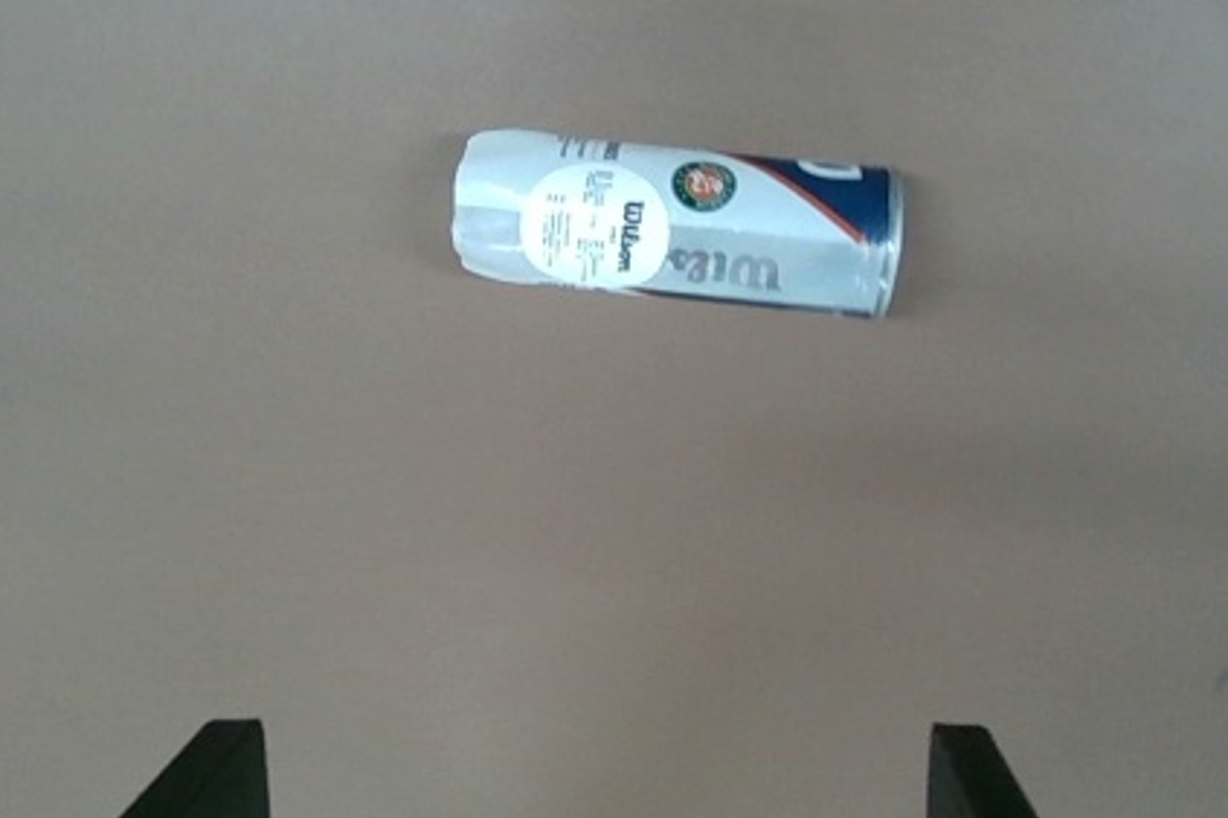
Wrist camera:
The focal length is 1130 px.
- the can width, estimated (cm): 6.7
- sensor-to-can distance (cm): 50.5
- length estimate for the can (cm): 20.3
